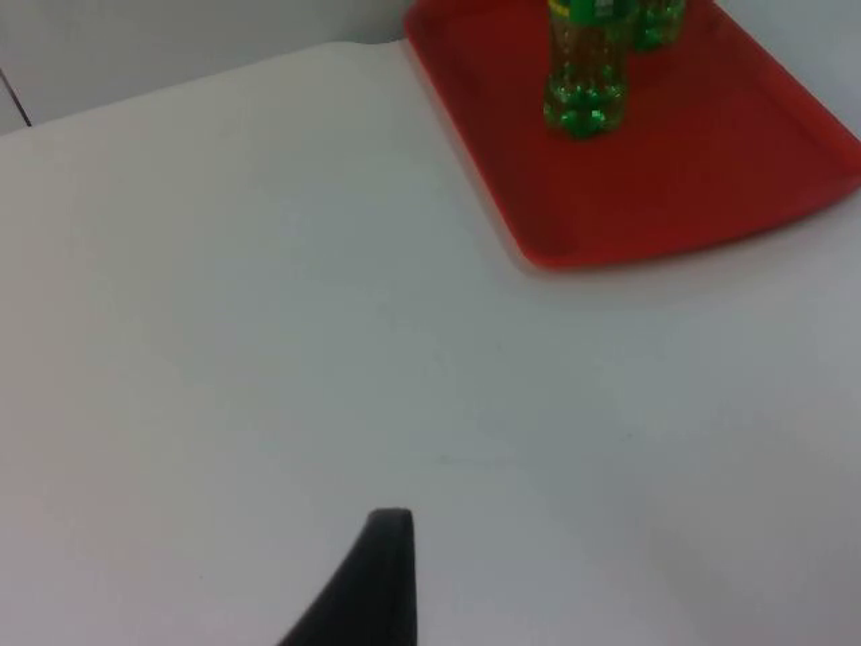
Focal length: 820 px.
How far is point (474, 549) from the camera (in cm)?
42.3
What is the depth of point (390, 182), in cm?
61.4
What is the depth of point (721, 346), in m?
0.496
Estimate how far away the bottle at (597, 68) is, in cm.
58.4
